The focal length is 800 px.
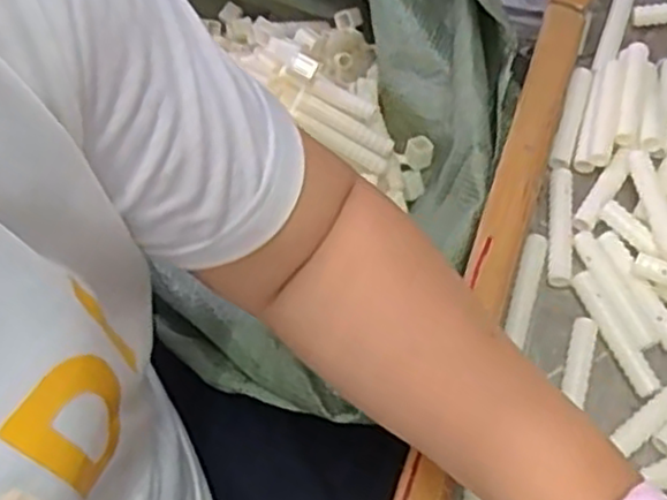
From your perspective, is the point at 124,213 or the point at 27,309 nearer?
the point at 27,309

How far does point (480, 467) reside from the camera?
0.312 m

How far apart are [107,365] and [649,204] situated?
34.4 centimetres

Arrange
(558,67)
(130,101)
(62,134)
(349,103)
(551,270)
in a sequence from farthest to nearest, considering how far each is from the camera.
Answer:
(349,103)
(558,67)
(551,270)
(130,101)
(62,134)

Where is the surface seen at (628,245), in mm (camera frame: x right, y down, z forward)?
(179, -2, 484)

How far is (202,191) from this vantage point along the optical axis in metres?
0.315

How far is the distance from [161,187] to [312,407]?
0.667ft

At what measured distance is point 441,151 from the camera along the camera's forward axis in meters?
0.665

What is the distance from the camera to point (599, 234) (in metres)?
0.490

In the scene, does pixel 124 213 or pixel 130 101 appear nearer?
pixel 130 101

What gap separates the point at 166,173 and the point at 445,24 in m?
0.426

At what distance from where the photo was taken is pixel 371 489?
1.661 ft

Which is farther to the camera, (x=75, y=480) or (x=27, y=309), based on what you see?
(x=75, y=480)

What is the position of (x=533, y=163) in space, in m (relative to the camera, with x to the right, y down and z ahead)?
(0.127, -0.055, 0.508)

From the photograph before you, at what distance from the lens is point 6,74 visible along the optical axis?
22.3 centimetres

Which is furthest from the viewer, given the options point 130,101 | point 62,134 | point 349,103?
point 349,103

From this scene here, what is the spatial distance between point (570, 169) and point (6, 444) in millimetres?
384

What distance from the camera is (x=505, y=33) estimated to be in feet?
1.784

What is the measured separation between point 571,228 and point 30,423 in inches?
13.67

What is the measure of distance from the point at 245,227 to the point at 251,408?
20.8cm

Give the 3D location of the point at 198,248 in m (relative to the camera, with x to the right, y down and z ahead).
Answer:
(-0.057, -0.001, 0.339)

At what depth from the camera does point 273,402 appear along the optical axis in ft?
1.592

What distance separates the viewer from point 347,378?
1.187 feet
